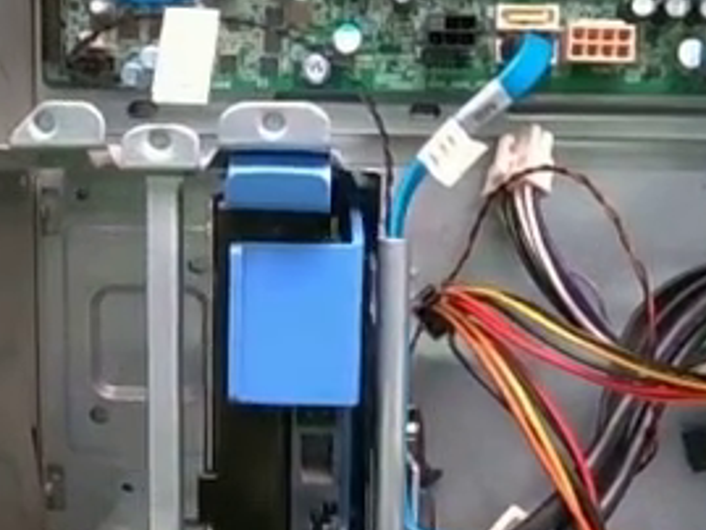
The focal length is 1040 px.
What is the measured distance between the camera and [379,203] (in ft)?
0.582

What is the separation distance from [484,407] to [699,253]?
8.1 cm

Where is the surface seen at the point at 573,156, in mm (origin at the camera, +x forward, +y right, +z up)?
(317, 66, 33)

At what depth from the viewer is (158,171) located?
0.545 ft

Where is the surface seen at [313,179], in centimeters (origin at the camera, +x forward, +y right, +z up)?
(16.0, -0.6, 1.3)

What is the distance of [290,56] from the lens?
0.303m

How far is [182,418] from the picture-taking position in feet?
0.578

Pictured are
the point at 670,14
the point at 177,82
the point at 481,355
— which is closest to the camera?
the point at 177,82

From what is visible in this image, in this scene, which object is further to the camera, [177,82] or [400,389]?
[177,82]

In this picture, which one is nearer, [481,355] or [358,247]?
[358,247]

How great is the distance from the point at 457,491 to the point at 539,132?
0.379 ft

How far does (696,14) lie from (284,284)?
188mm

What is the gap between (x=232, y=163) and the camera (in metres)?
0.166

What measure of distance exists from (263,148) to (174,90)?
0.272 ft

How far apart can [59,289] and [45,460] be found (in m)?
0.055

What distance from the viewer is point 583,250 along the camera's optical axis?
31.9cm

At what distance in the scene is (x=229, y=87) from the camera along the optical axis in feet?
0.995

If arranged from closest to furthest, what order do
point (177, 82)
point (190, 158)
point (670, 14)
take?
point (190, 158), point (177, 82), point (670, 14)

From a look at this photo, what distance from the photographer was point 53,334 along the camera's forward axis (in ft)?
1.059

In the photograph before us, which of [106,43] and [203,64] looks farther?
[106,43]

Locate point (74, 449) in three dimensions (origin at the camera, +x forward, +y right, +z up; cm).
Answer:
(32.7, -8.9, -5.9)

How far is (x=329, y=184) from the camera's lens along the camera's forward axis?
0.160 meters
